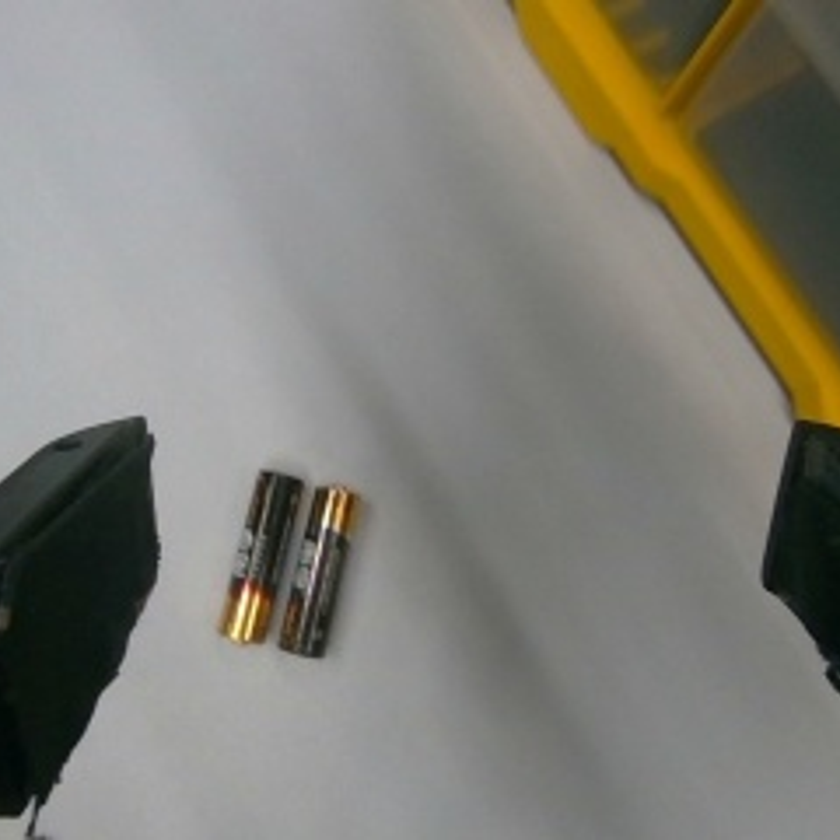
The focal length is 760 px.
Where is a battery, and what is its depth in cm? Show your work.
Pixel: (278, 488)
Edges: (239, 643), (281, 473)
Span in the image = sqrt((281 - 239)^2 + (643 - 473)^2) = 175 px
Actual span: about 5.1 cm
Distance = focal length * actual span / span in the image = 760 * 5.1 / 175 = 22.1 cm
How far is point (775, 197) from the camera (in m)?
0.224
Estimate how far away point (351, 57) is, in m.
0.270
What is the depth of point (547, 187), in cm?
26.5
